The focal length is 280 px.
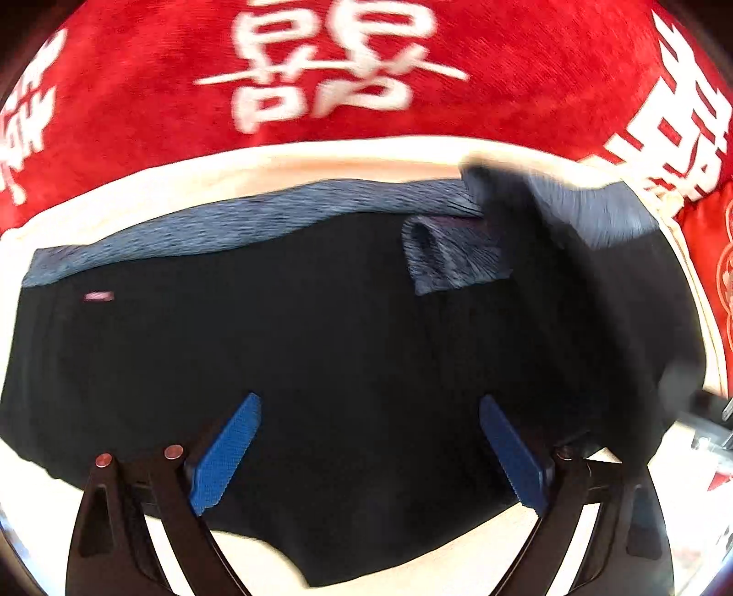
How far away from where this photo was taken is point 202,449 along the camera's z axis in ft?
0.232

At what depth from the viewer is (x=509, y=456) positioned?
3.21 inches

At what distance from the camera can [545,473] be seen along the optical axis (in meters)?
0.060

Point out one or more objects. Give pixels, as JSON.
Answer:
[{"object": "blue-grey waistband", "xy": [183, 229]}]
